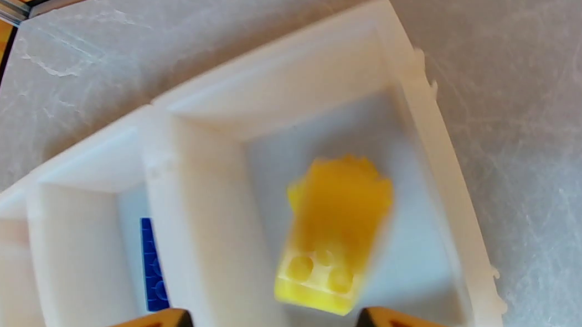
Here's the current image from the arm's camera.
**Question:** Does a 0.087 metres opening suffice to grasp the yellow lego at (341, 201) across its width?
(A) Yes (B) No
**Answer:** A

